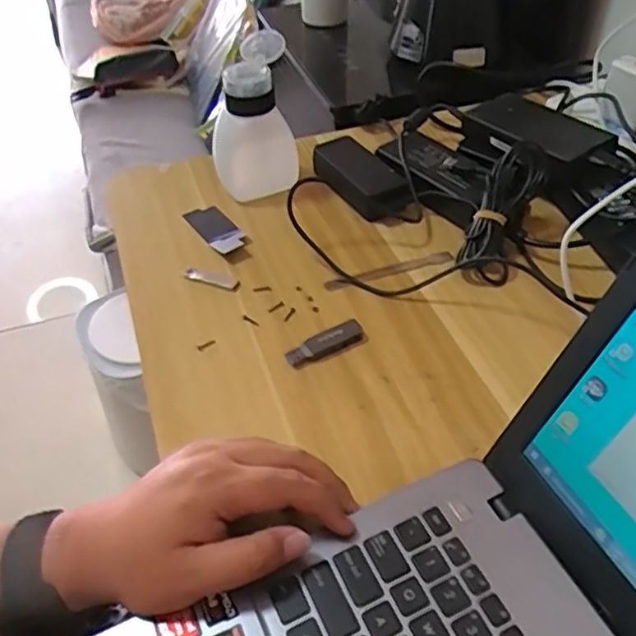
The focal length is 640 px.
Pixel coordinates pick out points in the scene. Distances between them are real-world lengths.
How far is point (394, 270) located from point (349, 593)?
27.9cm

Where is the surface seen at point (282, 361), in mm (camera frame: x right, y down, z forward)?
(-26, 32, 467)

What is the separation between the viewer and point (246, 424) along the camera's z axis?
0.437m

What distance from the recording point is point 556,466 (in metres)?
0.354

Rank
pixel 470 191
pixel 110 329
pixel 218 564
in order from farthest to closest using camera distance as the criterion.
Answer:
1. pixel 110 329
2. pixel 470 191
3. pixel 218 564

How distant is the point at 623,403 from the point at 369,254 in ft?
0.906

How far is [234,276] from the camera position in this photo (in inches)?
21.25

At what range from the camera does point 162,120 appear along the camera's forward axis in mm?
1336

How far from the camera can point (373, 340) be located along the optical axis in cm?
48.3

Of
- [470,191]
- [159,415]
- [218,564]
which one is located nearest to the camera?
[218,564]

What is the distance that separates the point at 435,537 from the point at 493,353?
0.171 meters

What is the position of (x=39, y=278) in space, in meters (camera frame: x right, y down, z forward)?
(-0.755, -0.106, 1.728)

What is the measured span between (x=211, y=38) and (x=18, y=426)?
96.2 centimetres

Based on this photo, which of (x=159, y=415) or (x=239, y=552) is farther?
(x=159, y=415)

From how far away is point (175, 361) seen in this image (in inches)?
18.37

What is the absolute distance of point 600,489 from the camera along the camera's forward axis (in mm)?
335

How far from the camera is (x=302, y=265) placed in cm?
53.6

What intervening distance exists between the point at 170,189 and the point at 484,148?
305 mm

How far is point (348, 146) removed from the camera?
0.635 m

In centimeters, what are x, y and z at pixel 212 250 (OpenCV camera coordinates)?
(-9.3, -5.9, 55.8)

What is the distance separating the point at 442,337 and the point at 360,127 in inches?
12.55

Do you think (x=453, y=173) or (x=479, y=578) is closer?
(x=479, y=578)
